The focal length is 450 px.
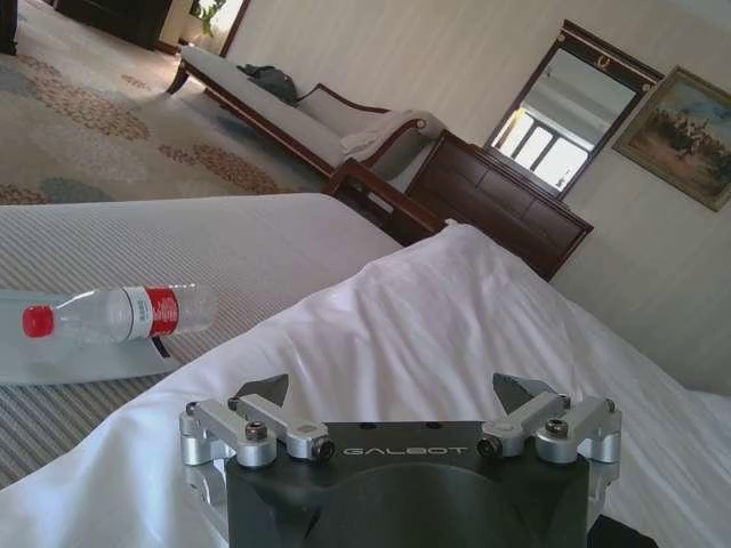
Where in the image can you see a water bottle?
(114, 313)

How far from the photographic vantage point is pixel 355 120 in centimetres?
356.7

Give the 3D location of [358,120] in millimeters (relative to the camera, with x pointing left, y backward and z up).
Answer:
(75, -3564, 1266)

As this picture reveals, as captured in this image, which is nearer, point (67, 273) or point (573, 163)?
point (67, 273)

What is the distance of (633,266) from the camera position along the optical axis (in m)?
3.207

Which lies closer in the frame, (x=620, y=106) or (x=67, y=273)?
(x=67, y=273)

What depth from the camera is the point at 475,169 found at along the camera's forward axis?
2.996 m

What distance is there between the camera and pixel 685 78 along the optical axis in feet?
9.525

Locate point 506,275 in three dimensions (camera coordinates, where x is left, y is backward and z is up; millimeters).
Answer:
(-381, -1233, 12)

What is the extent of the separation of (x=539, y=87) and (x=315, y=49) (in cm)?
177.9

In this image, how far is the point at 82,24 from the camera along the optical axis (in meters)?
3.491

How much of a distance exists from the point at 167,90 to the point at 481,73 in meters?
2.340

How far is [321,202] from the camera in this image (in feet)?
5.034

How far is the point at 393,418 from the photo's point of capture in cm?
39.2

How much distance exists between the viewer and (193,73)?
127.24 inches

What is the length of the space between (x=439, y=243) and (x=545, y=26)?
8.920 feet

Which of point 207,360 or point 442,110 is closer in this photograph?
point 207,360

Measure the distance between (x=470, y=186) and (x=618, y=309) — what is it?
145.7 cm
